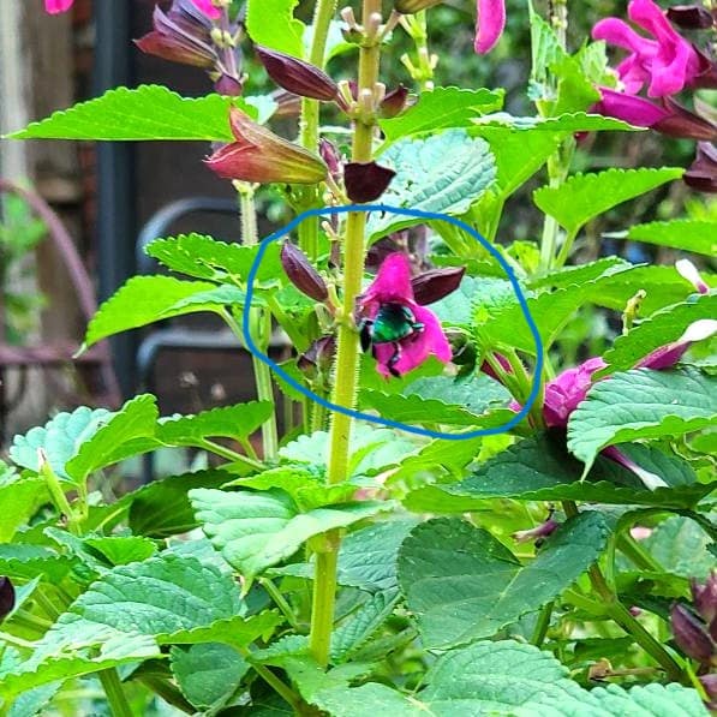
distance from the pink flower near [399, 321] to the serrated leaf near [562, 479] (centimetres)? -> 5.2cm.
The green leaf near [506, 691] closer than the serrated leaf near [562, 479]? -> Yes.
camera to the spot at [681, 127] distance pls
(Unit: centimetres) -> 43.5cm.
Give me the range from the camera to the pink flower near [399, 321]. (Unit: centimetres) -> 30.5cm.
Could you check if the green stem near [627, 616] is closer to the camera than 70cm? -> Yes.
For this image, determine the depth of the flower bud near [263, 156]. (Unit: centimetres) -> 30.4cm.
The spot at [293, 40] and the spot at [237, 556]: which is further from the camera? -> The spot at [293, 40].
